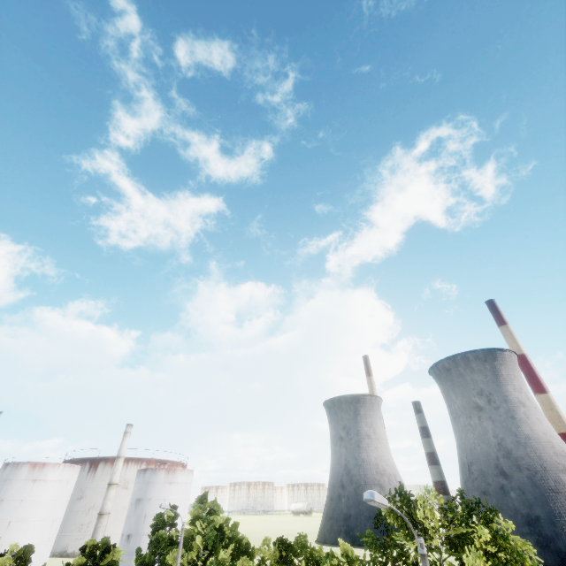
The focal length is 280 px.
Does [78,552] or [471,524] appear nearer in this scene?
[471,524]

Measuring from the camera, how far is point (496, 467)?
65938 mm

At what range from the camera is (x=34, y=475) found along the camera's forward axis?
52.3 meters

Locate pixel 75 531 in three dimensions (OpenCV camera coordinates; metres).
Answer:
(-57.57, 69.11, 78.56)

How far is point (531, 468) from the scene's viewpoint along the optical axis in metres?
62.5

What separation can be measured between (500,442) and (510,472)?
246 inches

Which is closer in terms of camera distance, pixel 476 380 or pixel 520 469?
pixel 520 469

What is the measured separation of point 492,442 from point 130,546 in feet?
275

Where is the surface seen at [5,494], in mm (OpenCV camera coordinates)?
(-48862, 37328, 49875)

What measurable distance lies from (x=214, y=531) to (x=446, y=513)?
24.8 meters

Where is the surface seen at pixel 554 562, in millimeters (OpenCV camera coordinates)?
(49088, 50689, 51250)

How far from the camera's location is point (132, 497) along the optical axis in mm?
63031

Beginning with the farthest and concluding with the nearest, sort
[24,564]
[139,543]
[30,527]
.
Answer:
[139,543] → [30,527] → [24,564]

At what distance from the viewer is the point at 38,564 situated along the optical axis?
4888cm

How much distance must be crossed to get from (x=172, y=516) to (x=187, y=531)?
10261mm

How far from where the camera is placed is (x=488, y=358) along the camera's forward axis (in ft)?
260

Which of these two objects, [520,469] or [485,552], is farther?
[520,469]

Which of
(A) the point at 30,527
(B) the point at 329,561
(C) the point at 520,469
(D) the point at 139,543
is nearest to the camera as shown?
(B) the point at 329,561

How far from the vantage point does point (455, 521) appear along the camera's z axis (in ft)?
46.6

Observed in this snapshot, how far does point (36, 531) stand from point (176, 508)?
110 feet

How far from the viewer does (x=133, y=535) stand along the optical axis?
57.7 meters

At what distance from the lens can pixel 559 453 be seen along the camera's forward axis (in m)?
64.2

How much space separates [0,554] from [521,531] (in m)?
84.5
